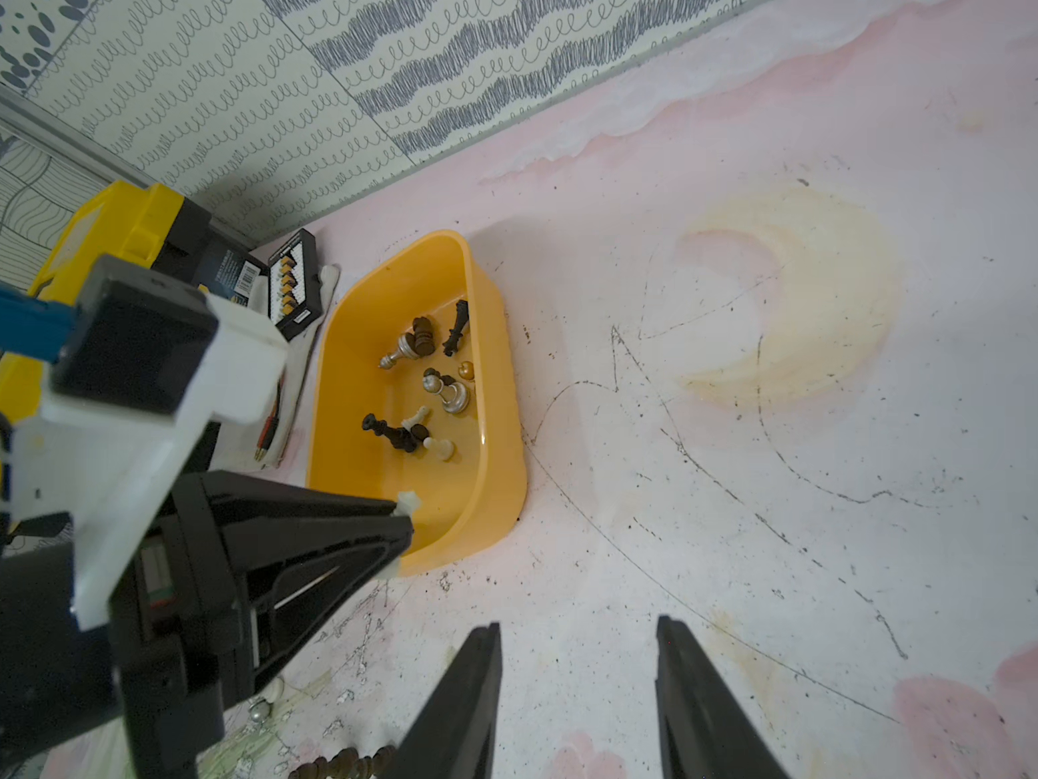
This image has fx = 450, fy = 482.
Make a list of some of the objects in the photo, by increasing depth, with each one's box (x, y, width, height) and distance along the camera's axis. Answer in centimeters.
1. yellow plastic bin: [307, 231, 220, 344], 35.0 cm
2. black chess piece: [362, 413, 59, 40], 38.2 cm
3. black chess piece: [412, 316, 23, 40], 41.3 cm

